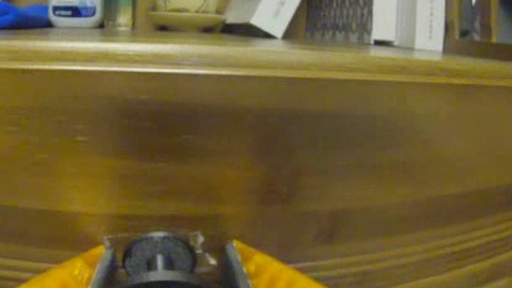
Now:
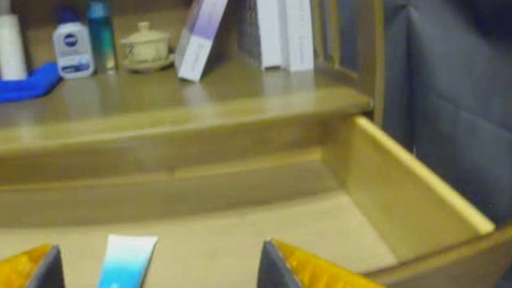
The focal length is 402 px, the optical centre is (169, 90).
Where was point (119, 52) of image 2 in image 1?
[143, 1]
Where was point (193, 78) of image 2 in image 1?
[272, 30]
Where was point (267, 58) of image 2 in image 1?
[378, 27]
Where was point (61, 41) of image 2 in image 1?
out of view
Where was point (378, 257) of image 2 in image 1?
out of view
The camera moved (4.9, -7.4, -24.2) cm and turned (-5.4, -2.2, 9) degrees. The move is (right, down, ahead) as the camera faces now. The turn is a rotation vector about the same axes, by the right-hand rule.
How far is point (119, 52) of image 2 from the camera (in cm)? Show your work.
Same point in image 1: (143, 1)
Lens distortion: too large to triangulate
Estimated depth ≈ 69.6 cm
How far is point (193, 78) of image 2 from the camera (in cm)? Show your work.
Same point in image 1: (272, 30)
Lens distortion: too large to triangulate
Estimated depth ≈ 54.3 cm
